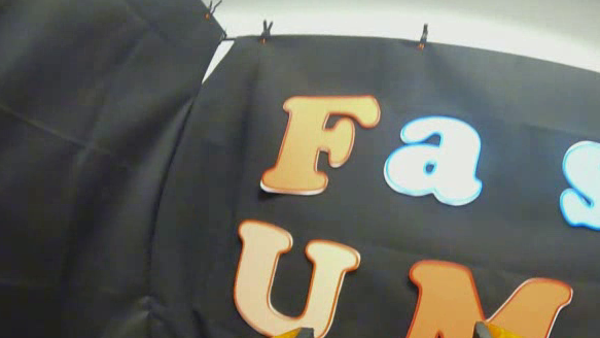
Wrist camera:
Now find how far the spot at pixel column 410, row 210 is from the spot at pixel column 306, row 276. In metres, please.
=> About 0.231 m.
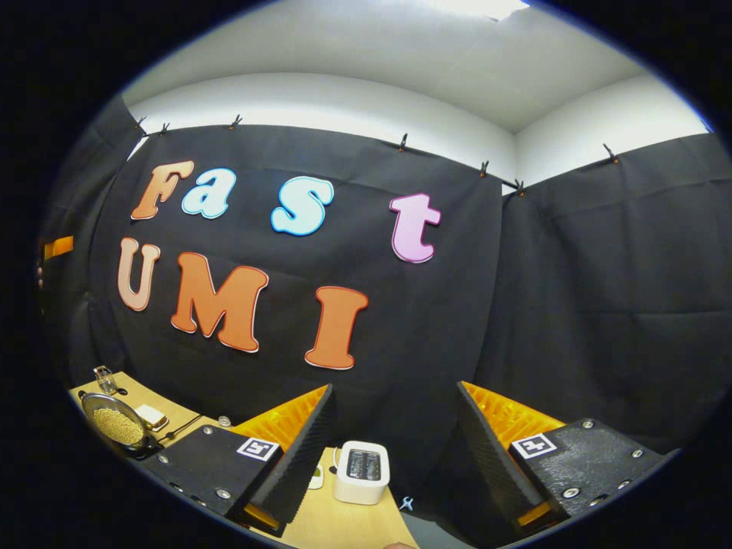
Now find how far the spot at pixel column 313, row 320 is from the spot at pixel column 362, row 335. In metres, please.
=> About 0.170 m.
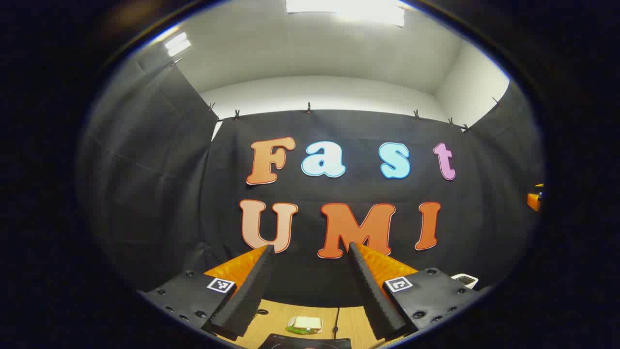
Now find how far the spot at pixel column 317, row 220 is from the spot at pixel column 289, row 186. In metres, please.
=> About 0.178 m.
